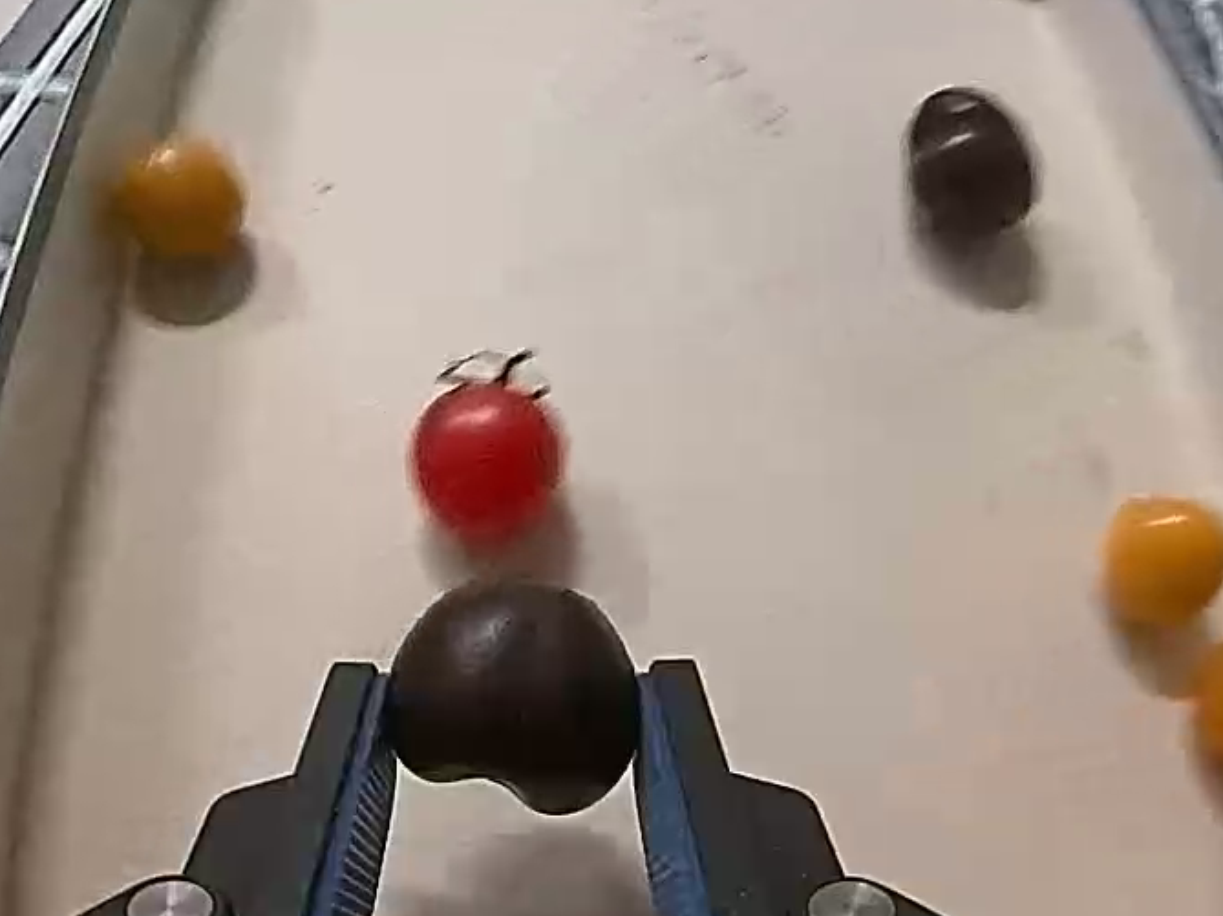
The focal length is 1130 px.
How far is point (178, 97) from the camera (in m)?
0.21
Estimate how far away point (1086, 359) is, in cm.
19.1
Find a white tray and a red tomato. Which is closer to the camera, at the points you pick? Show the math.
White tray: at (558, 75), depth ≈ 22.0 cm
Red tomato: at (487, 447), depth ≈ 15.3 cm
Compare the depths: 15.3 < 22.0
Closer: red tomato
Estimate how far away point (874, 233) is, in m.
0.20
